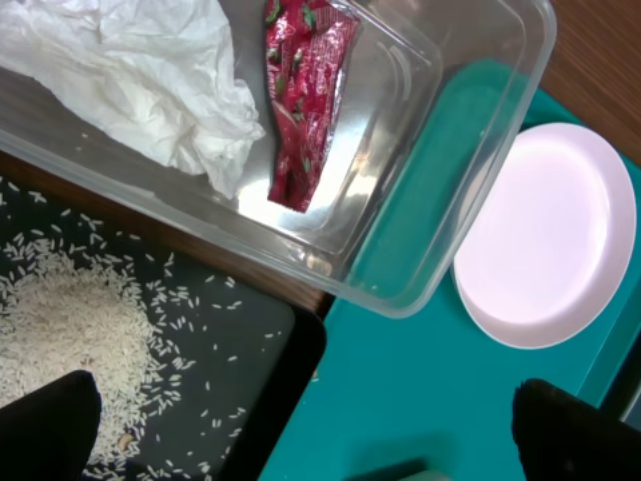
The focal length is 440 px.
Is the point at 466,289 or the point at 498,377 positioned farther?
the point at 498,377

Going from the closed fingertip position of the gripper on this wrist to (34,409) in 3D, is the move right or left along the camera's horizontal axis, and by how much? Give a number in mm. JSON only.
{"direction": "left", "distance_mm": 46}

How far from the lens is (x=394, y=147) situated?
12.50 inches

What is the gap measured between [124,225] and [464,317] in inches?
10.81

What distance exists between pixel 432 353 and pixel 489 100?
208mm

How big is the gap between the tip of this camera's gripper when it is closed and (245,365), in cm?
23.4

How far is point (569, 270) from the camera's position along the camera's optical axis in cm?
39.5

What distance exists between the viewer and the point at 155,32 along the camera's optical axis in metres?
0.238

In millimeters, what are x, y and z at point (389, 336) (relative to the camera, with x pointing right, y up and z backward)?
(55, -77, -350)

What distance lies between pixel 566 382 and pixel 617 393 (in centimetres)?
4.8

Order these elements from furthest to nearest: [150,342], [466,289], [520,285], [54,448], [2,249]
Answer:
[520,285] > [466,289] > [150,342] > [2,249] > [54,448]

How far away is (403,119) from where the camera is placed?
31.6cm

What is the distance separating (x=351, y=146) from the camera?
1.019ft

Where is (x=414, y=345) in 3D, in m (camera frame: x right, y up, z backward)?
(0.077, -0.086, -0.359)

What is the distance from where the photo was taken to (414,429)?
373 mm

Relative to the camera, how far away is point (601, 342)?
427 millimetres

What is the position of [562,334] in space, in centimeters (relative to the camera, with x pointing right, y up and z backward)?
(21.4, -8.3, -38.5)

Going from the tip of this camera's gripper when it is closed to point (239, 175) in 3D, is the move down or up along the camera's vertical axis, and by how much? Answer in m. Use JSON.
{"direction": "up", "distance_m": 0.075}

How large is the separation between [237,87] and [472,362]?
29.6 cm

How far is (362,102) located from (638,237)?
0.313 m

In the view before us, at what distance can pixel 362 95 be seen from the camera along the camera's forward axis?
1.006ft

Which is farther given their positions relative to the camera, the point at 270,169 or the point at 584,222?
the point at 584,222

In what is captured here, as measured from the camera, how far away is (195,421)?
31.1 centimetres

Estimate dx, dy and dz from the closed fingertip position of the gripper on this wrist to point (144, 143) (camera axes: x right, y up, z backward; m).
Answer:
(-0.098, 0.090, -0.153)

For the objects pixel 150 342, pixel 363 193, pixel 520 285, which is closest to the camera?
pixel 150 342

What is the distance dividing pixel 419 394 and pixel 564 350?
0.508 feet

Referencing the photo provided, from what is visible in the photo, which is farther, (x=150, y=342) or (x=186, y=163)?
(x=150, y=342)
